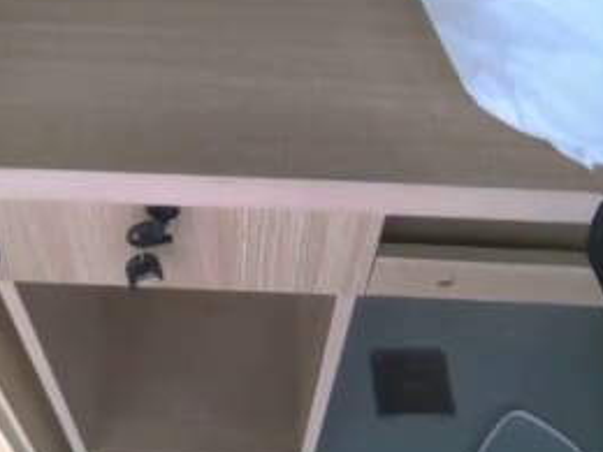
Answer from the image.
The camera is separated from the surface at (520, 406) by 117.0cm.
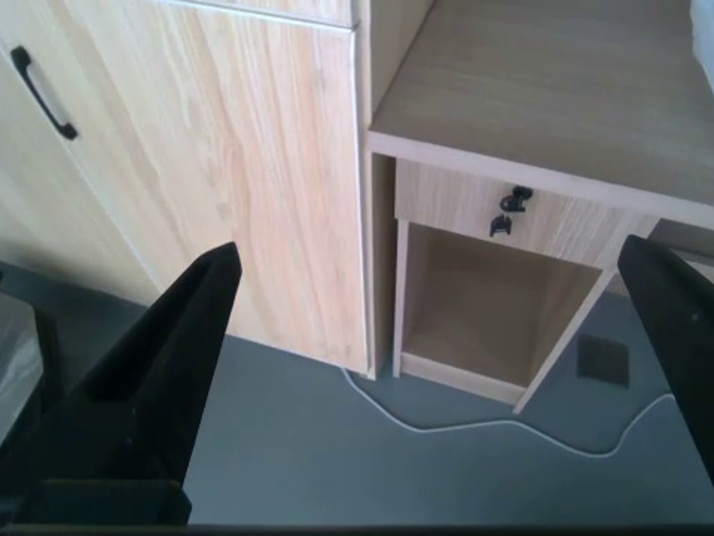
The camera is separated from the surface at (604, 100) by 55.4cm.
